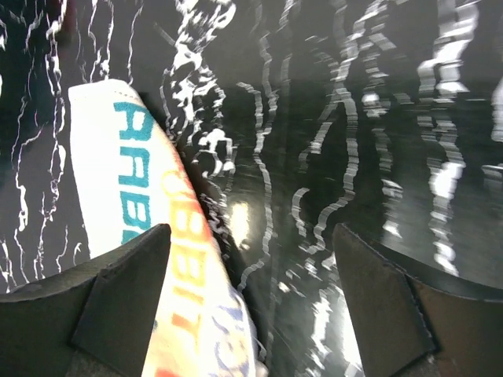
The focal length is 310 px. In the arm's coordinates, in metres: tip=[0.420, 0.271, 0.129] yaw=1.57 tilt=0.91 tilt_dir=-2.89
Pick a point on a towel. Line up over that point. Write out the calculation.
Towel: pixel (134, 184)
Spot straight below the gripper: (295, 214)
Error right in the image ≈ -0.145 m
Error up in the image ≈ 0.027 m
Image right, in the arm's axes = (cos(yaw), sin(yaw)) = (cos(1.57), sin(1.57)) = (0.001, 1.000)
Image up, in the arm's axes = (-sin(yaw), cos(yaw)) = (-1.000, 0.001)
Move = error right · image right + error up · image up = -0.145 · (0.001, 1.000) + 0.027 · (-1.000, 0.001) = (-0.027, -0.145) m
New position = tip + move = (0.420, 0.271) + (-0.027, -0.145) = (0.393, 0.126) m
Length of the move = √((-0.027)² + (-0.145)²) = 0.147 m
Lined up already (within 0.02 m)? 0.147 ≥ 0.02, so no
